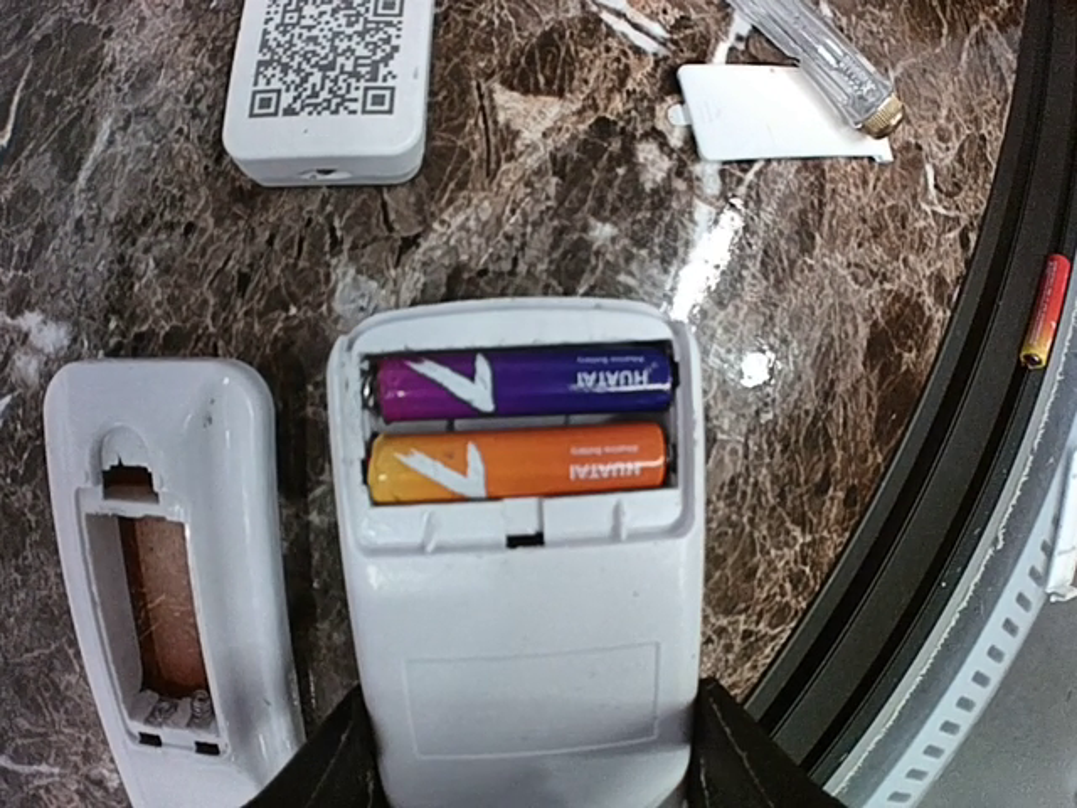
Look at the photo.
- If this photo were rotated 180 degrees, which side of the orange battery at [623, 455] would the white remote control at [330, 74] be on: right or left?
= right
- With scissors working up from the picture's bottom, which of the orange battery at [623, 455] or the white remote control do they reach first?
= the orange battery
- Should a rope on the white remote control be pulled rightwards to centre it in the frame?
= yes
